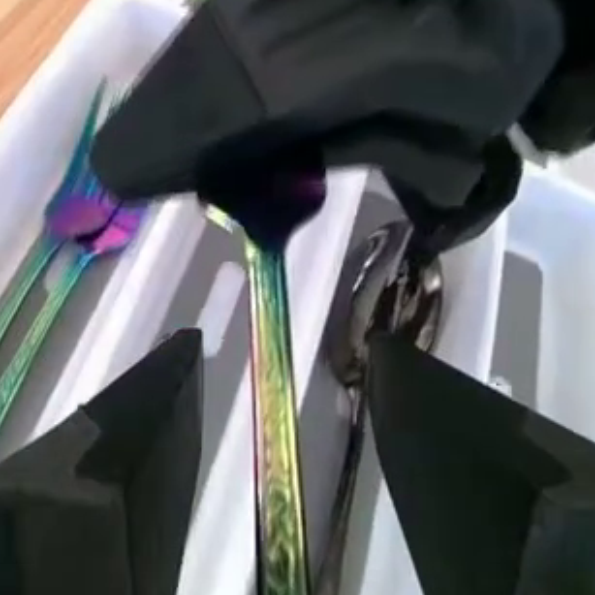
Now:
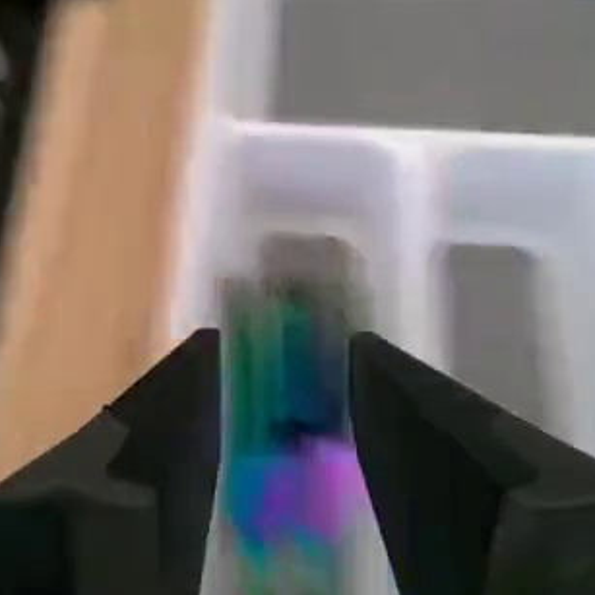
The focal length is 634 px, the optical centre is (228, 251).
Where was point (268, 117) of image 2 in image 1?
[159, 16]
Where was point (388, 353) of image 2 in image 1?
on the gripper
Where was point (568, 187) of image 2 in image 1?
hidden
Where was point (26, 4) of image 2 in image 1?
out of view
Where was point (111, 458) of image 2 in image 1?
on the gripper
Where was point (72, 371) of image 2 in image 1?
out of view
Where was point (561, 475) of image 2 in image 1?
on the gripper
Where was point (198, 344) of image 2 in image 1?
on the gripper
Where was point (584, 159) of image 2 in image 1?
hidden
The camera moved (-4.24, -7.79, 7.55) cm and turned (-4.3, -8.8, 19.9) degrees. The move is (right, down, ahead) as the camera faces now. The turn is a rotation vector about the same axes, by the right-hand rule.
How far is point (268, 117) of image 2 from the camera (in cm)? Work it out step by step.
In image 1: (159, 16)
Lens distortion: small
Without the rotation = (159, 16) rotated by (4.3, 8.8, -19.9) degrees = (169, -13)
Parallax in y = -13 − 117 = -130 px
Pixels from centre = -13 − 251 = -264 px
Depth = (focal length × move down − pixels from centre × move ahead) / parallax = (634 × (-7.79) − (-264) × 7.55) / (-130) = (-4938.86 − (-1993.2)) / (-130) = -2945.66 / (-130) = 22.7 cm
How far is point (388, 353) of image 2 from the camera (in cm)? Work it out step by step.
In image 1: it moves with the camera, so can't triangulate
Depth by eye ≈ 9.4 cm
